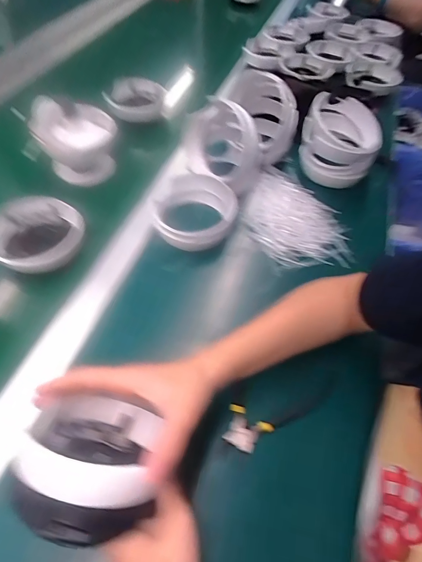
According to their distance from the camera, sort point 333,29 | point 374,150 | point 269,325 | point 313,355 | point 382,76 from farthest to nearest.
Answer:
point 333,29, point 382,76, point 374,150, point 313,355, point 269,325

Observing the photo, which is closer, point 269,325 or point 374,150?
point 269,325

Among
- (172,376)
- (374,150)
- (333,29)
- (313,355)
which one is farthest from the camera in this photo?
(333,29)

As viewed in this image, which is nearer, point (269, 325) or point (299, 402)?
point (269, 325)

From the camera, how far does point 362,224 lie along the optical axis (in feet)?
2.352

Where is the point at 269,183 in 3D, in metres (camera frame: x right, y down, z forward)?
(0.099, -0.166, 0.574)

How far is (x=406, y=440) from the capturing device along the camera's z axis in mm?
253

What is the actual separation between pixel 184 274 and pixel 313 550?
0.334 meters

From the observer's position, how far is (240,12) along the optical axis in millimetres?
1107

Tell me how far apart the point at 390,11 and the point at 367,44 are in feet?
0.699

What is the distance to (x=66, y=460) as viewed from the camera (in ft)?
0.672

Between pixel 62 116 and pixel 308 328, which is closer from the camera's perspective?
pixel 308 328

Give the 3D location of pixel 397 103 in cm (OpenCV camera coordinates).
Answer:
(61.5, -58.3, 111.4)

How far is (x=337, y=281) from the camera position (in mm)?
377

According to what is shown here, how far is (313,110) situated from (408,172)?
54.2 cm

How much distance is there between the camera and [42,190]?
83.4 cm

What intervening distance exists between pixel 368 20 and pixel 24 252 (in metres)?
1.077

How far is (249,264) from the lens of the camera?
48.7 cm

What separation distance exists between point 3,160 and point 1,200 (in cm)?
9.3

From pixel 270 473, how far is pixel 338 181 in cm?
46.2

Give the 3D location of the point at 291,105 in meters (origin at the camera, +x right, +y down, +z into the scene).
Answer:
(0.143, -0.311, 0.599)

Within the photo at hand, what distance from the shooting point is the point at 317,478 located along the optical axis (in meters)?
0.352

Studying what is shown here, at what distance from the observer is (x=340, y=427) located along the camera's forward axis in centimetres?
36.5
